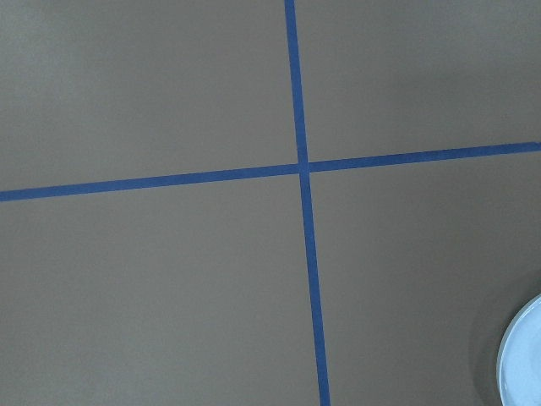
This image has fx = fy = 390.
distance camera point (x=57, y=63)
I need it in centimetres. approx. 38.1 centimetres
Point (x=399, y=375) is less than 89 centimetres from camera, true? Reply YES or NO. YES
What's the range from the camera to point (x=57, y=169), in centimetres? approx. 38.4 centimetres
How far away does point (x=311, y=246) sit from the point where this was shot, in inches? approx. 15.2 inches
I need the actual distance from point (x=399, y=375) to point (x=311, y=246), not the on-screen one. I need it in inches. approx. 6.1 inches
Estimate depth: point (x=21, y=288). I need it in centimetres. approx. 38.6 centimetres
